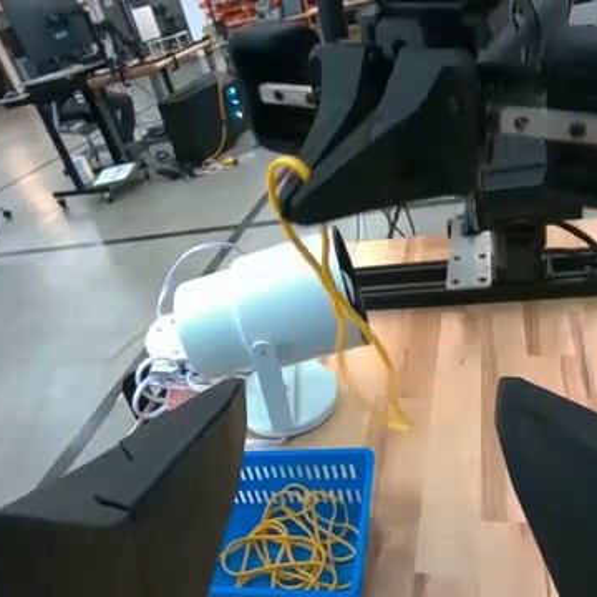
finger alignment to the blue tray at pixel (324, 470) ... 1 centimetre left / 21 centimetres down.
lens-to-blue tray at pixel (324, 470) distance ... 41 centimetres.
